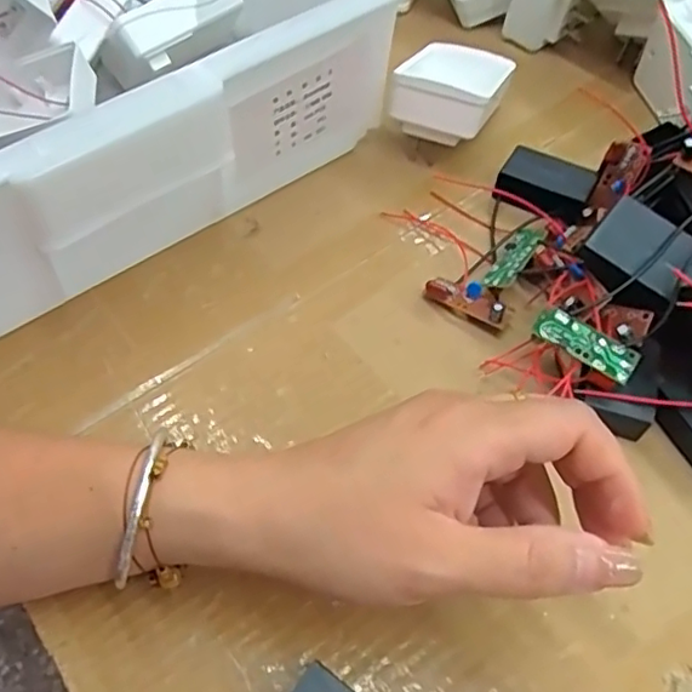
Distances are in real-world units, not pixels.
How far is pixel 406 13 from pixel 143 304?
1.043 feet

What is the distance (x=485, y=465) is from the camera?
0.684 feet

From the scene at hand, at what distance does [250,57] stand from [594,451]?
211 mm

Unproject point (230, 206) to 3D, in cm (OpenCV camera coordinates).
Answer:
(-6.5, -7.7, 37.2)

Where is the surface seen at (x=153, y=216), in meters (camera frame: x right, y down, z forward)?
(-0.092, -0.061, 0.312)

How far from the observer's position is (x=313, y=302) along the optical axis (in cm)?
34.9

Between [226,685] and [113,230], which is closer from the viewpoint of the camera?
[226,685]

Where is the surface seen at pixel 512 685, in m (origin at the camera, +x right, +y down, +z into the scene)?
(0.060, 0.125, 0.251)

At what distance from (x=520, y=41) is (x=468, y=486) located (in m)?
0.39

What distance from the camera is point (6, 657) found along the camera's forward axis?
3.060ft

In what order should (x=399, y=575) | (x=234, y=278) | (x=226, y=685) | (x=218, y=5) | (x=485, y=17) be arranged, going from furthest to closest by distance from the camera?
1. (x=485, y=17)
2. (x=218, y=5)
3. (x=234, y=278)
4. (x=226, y=685)
5. (x=399, y=575)

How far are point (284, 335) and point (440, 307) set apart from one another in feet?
0.27

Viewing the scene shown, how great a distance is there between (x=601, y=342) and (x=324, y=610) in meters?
0.16

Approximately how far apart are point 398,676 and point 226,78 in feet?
0.82

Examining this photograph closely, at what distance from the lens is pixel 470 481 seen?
208 mm

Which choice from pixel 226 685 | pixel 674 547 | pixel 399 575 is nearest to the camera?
pixel 399 575

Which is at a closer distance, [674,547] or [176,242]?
[674,547]

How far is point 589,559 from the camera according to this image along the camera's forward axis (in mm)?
207

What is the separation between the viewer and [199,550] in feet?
0.71

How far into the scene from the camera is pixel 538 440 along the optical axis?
21.1 cm

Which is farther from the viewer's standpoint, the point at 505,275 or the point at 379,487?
the point at 505,275

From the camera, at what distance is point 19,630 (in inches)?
37.54

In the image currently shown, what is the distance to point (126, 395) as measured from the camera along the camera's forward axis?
31.3 centimetres
